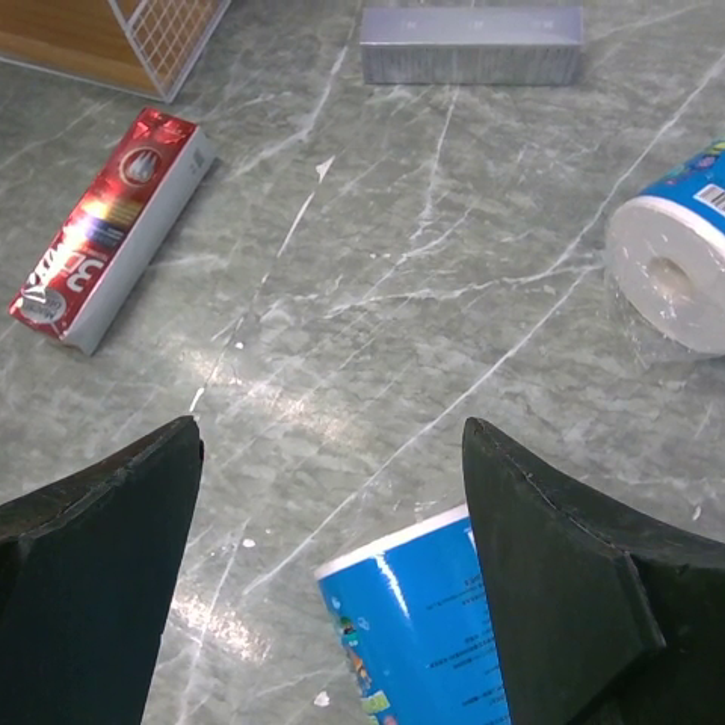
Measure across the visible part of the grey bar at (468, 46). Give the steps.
Real span ≈ 16.8 cm
Edge pixels: (361, 46), (582, 46)
Apparent span = 582 − 361 = 221 px
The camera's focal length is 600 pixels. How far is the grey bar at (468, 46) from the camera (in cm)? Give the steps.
Depth = focal length × real span / apparent span = 600 × 16.8 / 221 = 45.6 cm
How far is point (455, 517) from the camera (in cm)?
29.4
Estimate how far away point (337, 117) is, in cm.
49.7
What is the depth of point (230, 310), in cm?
45.5
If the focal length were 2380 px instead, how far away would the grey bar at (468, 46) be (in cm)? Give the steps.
Depth = focal length × real span / apparent span = 2380 × 16.8 / 221 = 180.9 cm
